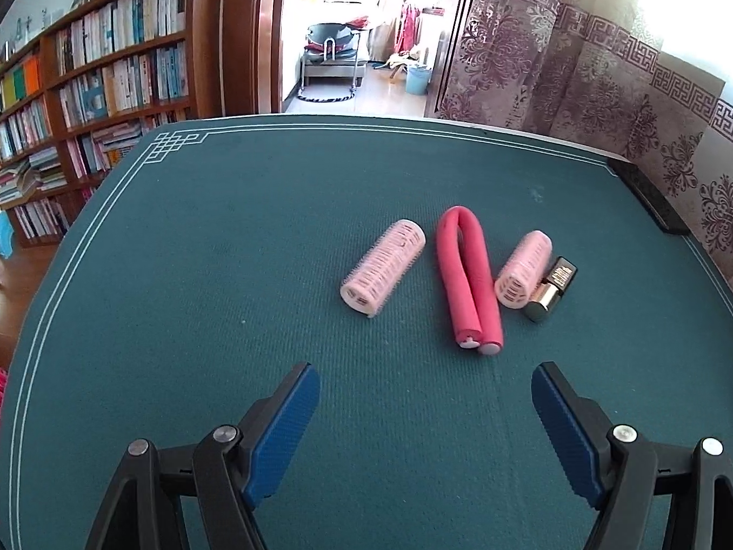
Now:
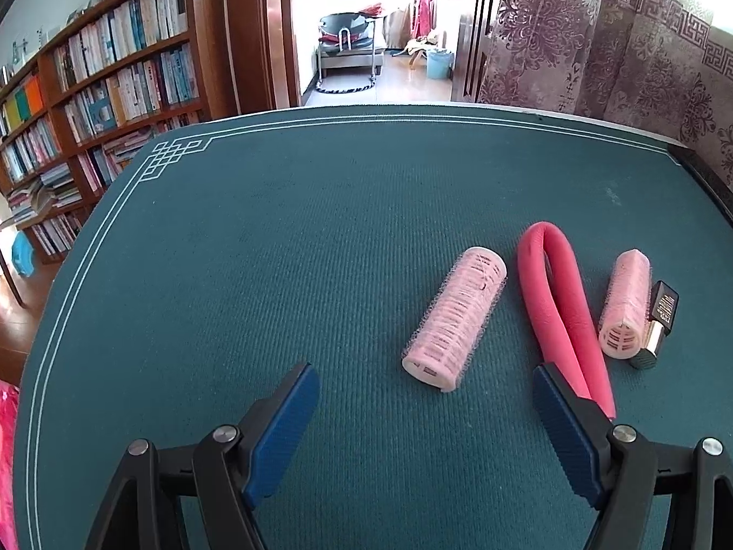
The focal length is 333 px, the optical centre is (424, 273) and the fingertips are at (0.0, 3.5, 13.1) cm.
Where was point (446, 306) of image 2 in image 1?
[373, 254]
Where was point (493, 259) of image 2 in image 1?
[415, 229]
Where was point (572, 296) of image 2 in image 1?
[476, 259]
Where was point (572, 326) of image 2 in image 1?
[473, 280]
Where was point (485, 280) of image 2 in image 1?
[405, 240]
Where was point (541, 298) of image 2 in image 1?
[450, 258]
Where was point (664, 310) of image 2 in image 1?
[559, 277]
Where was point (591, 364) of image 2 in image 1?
[484, 307]
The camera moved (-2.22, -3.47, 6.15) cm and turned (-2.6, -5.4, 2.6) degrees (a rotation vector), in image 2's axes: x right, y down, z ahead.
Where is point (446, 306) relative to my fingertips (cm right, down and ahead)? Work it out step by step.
In image 1: (373, 254)
Lens distortion: small
Corrected for the turn = (373, 254) rotated by (2.6, 5.4, -2.6) degrees = (403, 241)
Shift in y = 241 - 306 = -65 px
Pixels from centre = 241 - 273 = -32 px
Depth = (focal length · move down - pixels from centre · move ahead) / shift = (333 · (-3.47) - (-32) · 6.15) / (-65) = (-1155.51 - (-196.8)) / (-65) = -958.71 / (-65) = 14.7 cm
Right of the camera = (x - centre x) · depth / focal length = (446 - 424) · 14.7 / 333 = 1.0 cm
Down from the camera = (y - centre y) · depth / focal length = (306 - 273) · 14.7 / 333 = 1.5 cm
From the fingertips = (right, down, depth) - fingertips = (1.0, 1.5, 14.7) - (0.0, 3.5, 13.1) = (1.0, -2.0, 1.6) cm
Between the fingers? no
